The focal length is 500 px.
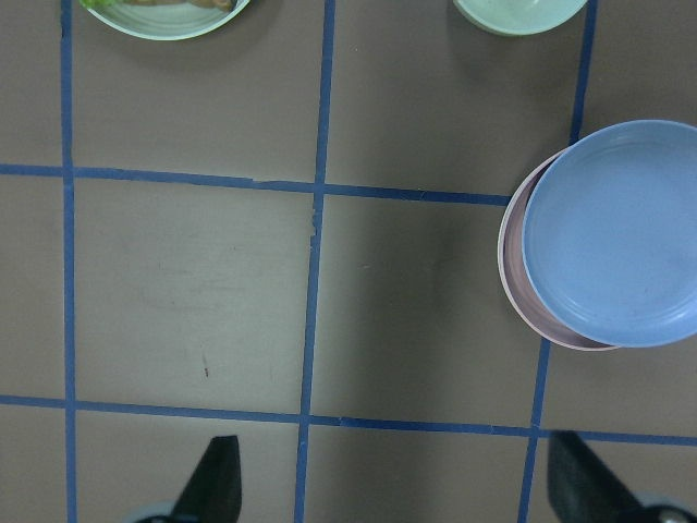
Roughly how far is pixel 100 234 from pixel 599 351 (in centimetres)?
51.0

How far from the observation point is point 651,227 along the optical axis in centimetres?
48.4

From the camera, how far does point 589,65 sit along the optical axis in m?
0.469

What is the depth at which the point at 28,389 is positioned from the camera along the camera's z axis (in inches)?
20.24

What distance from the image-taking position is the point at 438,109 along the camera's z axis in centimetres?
47.4

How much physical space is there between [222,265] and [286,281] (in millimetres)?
65

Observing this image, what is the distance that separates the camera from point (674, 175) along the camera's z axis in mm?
467

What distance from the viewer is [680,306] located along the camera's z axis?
0.479 meters

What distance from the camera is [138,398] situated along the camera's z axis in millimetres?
516

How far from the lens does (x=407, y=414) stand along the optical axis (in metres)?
0.519

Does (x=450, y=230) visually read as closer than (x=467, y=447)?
Yes

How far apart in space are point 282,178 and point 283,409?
0.769 feet

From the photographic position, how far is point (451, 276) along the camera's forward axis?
19.61 inches

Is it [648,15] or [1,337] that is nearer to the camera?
[648,15]

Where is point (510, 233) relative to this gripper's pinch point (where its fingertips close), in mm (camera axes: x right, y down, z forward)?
(135, -83, 310)

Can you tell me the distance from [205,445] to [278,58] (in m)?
0.393

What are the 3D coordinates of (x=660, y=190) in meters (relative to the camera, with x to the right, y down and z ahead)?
(0.291, -0.067, 0.475)

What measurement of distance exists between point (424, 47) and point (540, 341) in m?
0.308

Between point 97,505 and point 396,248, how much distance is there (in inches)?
16.44

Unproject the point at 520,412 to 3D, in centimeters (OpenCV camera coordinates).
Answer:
(17.2, 15.7, 52.0)

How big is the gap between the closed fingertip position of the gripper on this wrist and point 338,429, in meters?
0.380

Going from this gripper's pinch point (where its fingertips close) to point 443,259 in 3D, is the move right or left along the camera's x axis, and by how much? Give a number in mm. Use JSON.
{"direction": "right", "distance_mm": 77}

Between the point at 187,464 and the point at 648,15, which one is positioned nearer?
the point at 648,15

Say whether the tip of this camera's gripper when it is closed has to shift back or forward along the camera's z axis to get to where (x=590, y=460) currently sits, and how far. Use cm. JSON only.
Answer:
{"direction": "back", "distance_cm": 3.4}

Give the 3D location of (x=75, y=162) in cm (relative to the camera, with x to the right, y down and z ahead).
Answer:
(-26.5, -9.3, 48.0)
